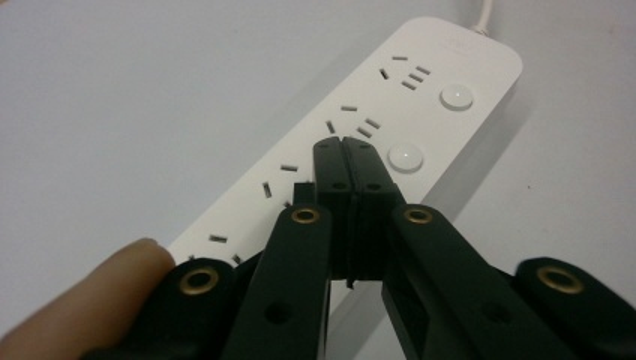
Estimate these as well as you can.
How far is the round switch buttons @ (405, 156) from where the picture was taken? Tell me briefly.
Close to 14.3 cm.

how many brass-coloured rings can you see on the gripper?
four

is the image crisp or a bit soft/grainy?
a bit soft and grainy

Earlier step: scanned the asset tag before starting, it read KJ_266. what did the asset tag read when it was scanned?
KJ_266

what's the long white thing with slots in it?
a power strip

